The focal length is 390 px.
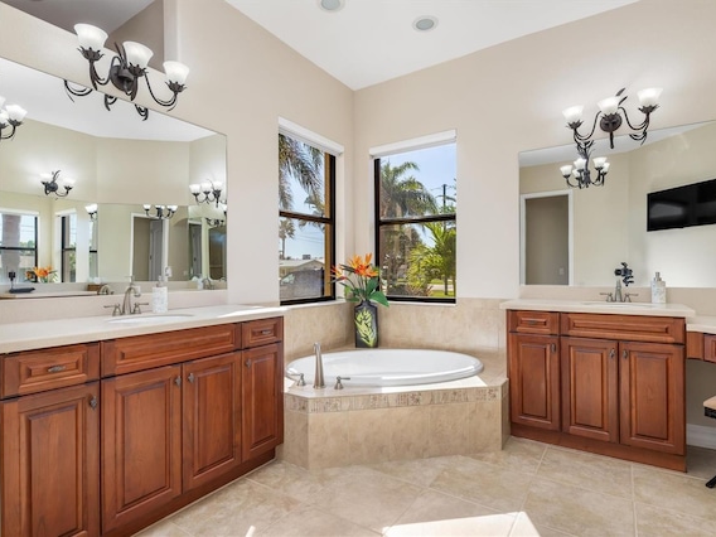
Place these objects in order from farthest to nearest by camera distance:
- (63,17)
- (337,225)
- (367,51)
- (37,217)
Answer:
(337,225)
(367,51)
(63,17)
(37,217)

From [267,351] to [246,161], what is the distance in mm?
1373

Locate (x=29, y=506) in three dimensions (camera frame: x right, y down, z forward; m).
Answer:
(-1.13, 0.82, 1.35)

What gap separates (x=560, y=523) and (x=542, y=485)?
33 cm

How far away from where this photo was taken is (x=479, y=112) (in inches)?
129

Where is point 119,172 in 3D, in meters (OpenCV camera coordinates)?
(-1.35, -0.55, 2.20)

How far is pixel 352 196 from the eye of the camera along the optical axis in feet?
12.8

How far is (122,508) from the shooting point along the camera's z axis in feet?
5.32

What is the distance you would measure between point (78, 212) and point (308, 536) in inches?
76.8

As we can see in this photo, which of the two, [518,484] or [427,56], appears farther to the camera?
[427,56]

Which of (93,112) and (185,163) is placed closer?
(93,112)

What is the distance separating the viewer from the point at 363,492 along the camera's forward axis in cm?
206

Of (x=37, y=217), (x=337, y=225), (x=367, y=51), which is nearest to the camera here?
(x=37, y=217)

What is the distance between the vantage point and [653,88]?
2.54m

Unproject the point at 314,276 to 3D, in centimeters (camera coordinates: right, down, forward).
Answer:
(-41, 8, 368)

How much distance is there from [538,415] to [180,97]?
3085mm

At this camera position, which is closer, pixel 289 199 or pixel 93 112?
pixel 93 112

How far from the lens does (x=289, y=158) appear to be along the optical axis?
11.2 ft

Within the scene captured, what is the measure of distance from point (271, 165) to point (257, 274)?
846 mm

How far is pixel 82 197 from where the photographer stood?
205cm

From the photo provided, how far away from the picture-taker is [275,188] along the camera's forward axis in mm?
3022

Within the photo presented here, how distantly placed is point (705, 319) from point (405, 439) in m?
1.97

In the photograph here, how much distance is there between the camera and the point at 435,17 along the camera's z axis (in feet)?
9.25
